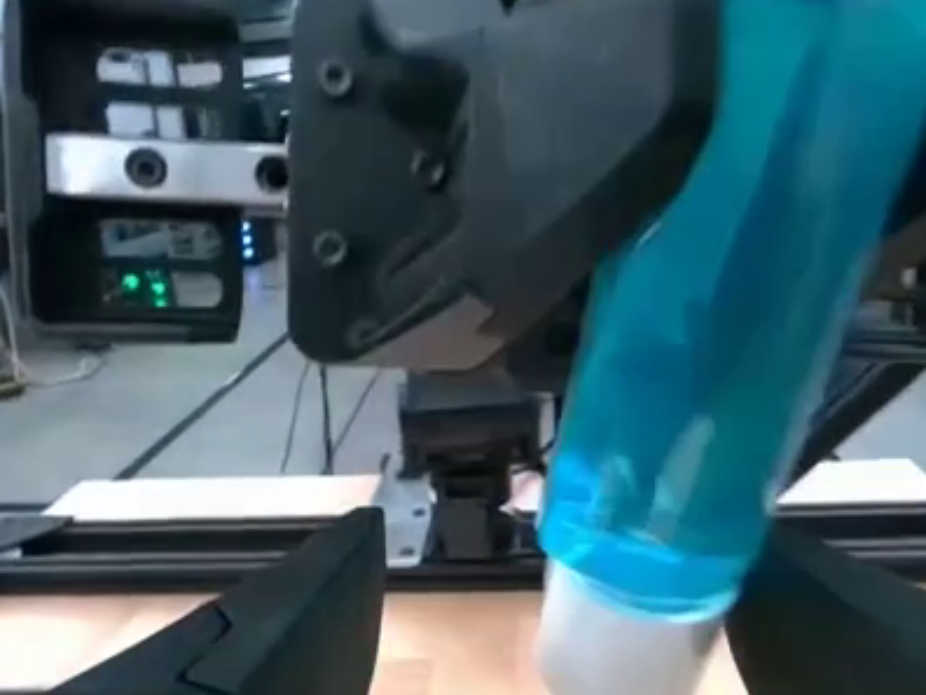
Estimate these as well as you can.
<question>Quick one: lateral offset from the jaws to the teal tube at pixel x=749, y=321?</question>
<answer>1.5 centimeters right</answer>
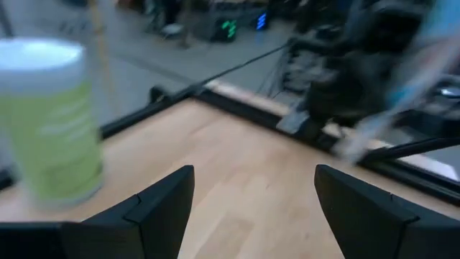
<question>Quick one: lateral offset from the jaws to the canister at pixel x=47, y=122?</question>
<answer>22.2 centimeters left</answer>
